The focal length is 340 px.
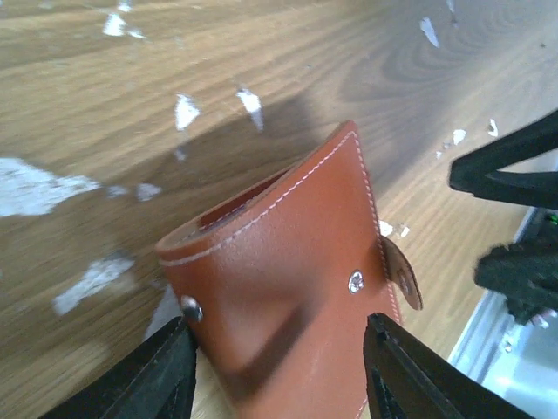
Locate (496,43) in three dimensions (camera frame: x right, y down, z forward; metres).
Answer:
(0.167, -0.130, 0.258)

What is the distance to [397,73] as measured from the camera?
16.9 centimetres

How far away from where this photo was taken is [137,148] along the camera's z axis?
0.293ft

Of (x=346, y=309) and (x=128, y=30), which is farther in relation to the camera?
(x=346, y=309)

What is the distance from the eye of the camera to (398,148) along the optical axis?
0.573 ft

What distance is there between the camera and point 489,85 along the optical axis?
0.835ft

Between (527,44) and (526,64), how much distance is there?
17 millimetres

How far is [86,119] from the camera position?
0.266 feet

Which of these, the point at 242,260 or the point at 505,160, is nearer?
the point at 242,260

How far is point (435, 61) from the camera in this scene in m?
0.195

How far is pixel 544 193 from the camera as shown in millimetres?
145

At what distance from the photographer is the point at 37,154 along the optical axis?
2.96 inches

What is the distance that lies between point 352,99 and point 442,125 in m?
0.090

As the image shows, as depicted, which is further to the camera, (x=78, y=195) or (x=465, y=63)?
(x=465, y=63)

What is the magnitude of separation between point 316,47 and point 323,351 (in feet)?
0.363

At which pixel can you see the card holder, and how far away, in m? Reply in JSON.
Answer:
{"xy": [288, 262], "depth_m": 0.097}

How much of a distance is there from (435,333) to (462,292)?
0.046 m

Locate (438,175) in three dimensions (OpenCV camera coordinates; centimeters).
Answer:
(9.8, -2.3, 20.8)
